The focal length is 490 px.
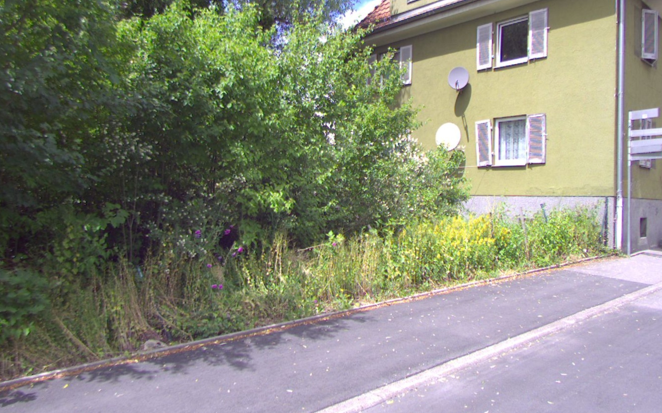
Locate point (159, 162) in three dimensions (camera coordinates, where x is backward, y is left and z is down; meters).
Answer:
(-6.43, 2.29, -0.57)

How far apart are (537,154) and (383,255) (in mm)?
8127

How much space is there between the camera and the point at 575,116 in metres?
13.0

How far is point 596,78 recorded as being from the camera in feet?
41.2

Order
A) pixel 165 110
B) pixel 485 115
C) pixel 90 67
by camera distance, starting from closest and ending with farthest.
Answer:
pixel 90 67
pixel 165 110
pixel 485 115

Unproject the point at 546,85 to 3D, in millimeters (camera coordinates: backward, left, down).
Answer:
(-13460, -5707, -3125)

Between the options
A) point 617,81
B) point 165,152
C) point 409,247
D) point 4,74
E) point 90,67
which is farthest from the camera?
point 617,81

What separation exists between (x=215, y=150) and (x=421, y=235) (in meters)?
3.40

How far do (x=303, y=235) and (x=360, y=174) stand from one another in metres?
1.89

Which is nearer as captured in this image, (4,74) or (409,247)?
(4,74)

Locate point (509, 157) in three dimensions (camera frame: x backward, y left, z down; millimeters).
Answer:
(-14366, -5043, -1363)

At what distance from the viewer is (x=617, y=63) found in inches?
484

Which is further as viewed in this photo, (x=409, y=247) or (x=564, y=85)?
(x=564, y=85)

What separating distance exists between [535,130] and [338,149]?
730 cm

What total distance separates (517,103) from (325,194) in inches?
322

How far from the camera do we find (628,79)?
1264 cm

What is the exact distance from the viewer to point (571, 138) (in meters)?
13.0

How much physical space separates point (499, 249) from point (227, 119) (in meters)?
5.81

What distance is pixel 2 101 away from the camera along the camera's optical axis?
3.98 m

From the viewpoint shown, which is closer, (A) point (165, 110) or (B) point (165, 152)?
(A) point (165, 110)

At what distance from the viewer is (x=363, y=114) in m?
8.97

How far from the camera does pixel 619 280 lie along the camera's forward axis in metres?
8.77

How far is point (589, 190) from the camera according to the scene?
41.8 ft
